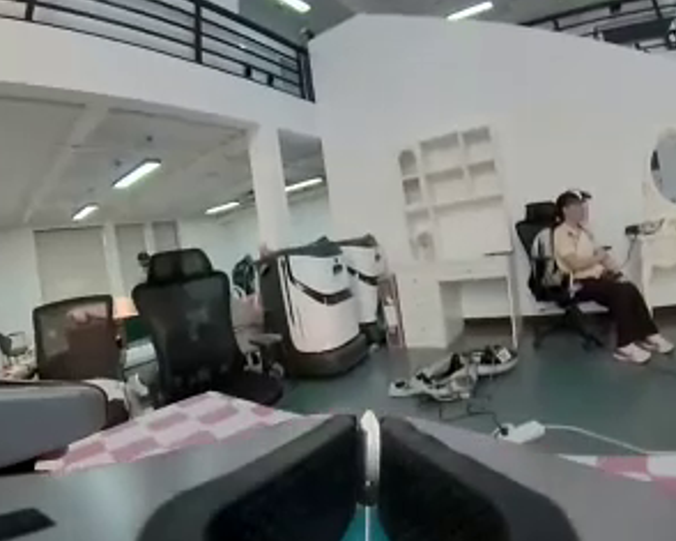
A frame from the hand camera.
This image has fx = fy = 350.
Input: If I drew a straight line from the point at [104, 300] to the point at [603, 150], how long would it be? I need it in meters.
Output: Around 3.67 meters.
Input: For this photo, is the point at [325, 307] or the point at [352, 44] closer to the camera?
Output: The point at [325, 307].
Input: The point at [290, 31] vs the point at [603, 150]: is the first one farther from the camera? Yes or no?
Output: Yes.
Input: Camera distance of the point at [270, 302]? I need it in meters.
Output: Around 2.78 meters.
Input: What depth would a depth sensor at the camera report for the point at [621, 183]? I need it in meters.
Output: Around 2.24 meters.
Input: how far away is the point at [104, 300] from the camera in this shot
I need it in meters.
Output: Around 1.83 meters.
